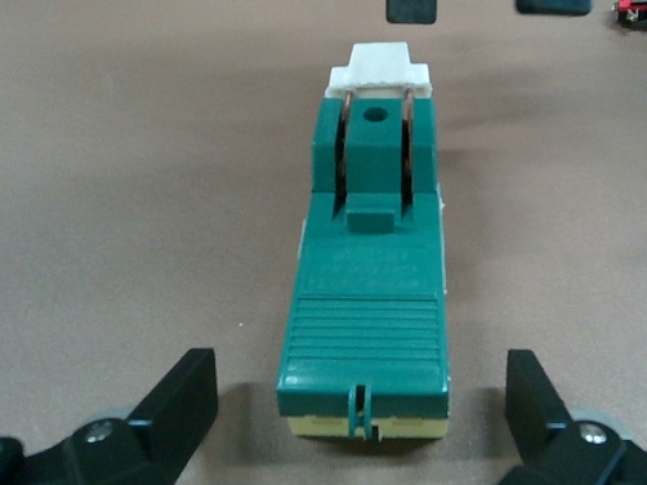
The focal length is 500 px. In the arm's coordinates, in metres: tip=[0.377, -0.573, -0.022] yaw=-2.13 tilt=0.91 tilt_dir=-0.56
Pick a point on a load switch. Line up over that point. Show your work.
Load switch: at (369, 302)
Going straight down, the gripper lands at: (363, 380)
Gap right in the image ≈ 0.004 m
Gap up in the image ≈ 0.004 m
Image right, in the arm's axes = (cos(yaw), sin(yaw)) = (cos(-2.13), sin(-2.13)) = (-0.531, -0.848)
Image up, in the arm's axes = (-sin(yaw), cos(yaw)) = (0.848, -0.531)
Move = gap right × image right + gap up × image up = 0.004 × (-0.531, -0.848) + 0.004 × (0.848, -0.531) = (0.001, -0.006) m
Goal = tip + move = (0.377, -0.573) + (0.001, -0.006) = (0.378, -0.579) m
Length of the move = √(0.001² + (-0.006)²) = 0.006 m
Lined up before the move (within 0.02 m)? 0.006 < 0.02, so yes
